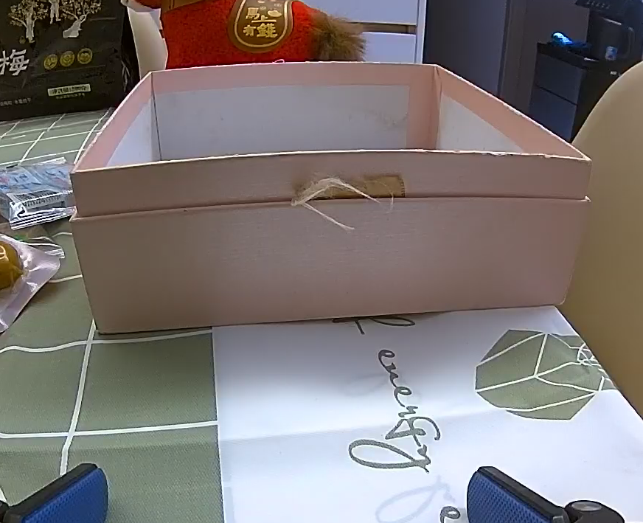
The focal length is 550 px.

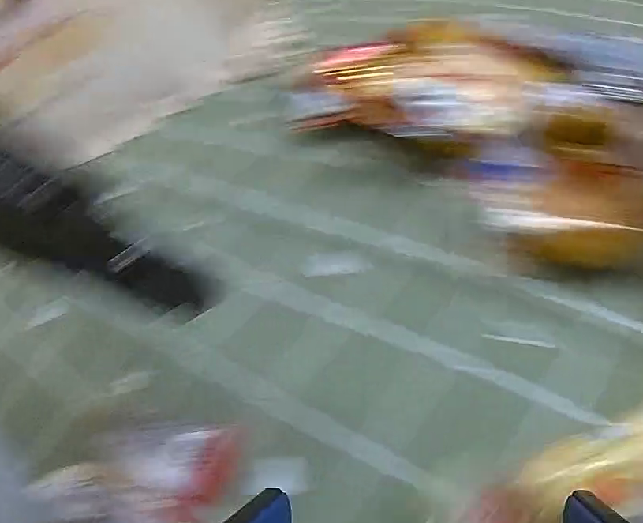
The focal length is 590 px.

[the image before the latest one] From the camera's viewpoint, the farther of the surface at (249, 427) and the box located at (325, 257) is the box located at (325, 257).
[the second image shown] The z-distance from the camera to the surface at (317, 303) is 0.263 m.
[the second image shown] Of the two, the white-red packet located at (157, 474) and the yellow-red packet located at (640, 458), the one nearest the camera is the yellow-red packet.
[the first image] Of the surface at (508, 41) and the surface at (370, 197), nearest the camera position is the surface at (370, 197).
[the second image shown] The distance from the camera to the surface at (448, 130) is 0.292 m.
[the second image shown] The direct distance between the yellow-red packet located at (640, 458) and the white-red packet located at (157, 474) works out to 0.183 m.
